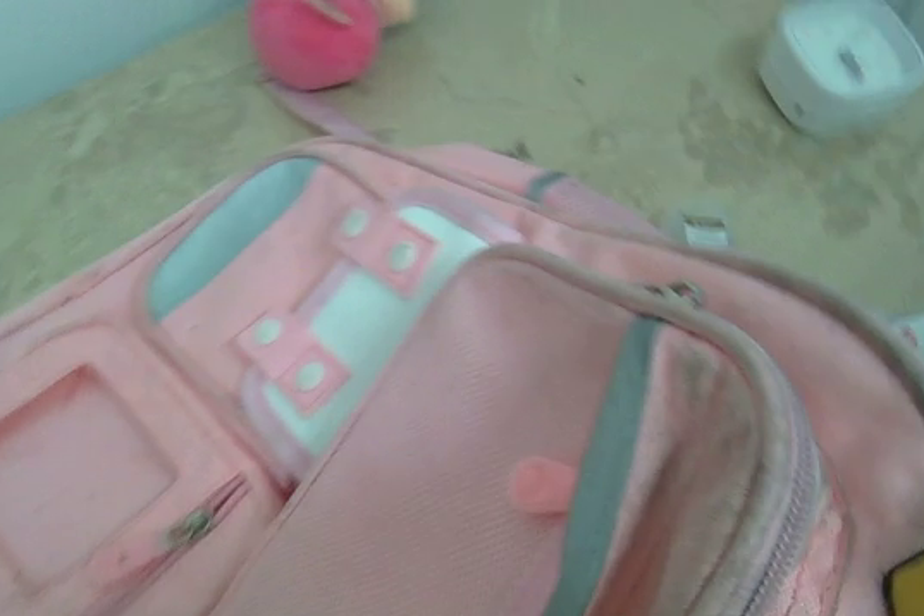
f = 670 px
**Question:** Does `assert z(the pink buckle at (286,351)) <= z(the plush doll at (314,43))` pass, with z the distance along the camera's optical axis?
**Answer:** yes

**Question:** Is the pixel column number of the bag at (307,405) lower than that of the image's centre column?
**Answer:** yes

